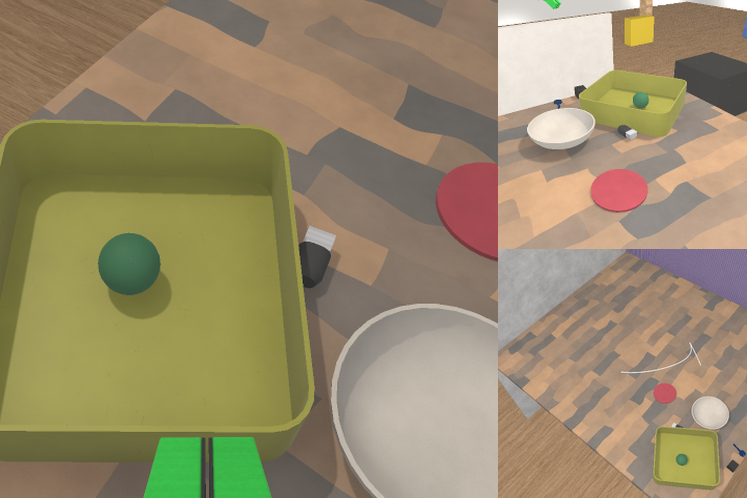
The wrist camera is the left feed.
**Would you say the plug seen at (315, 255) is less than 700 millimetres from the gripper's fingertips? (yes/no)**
yes

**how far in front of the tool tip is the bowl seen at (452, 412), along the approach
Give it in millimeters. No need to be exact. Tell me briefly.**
225 millimetres ahead.

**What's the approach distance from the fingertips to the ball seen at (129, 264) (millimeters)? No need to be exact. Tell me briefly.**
It's 254 millimetres.

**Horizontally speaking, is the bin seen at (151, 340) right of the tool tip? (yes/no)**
no

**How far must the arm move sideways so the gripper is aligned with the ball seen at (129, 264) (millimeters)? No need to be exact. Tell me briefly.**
About 46 millimetres left, I think.

